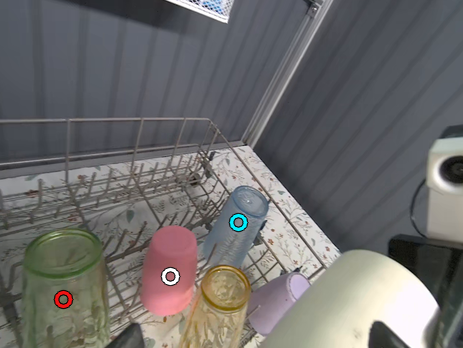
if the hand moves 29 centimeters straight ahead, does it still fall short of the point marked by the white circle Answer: no
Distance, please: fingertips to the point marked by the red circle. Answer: 22.1 centimeters
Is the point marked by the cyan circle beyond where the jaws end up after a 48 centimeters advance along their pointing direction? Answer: no
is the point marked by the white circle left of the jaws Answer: yes
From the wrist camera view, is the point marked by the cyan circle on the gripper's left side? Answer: yes
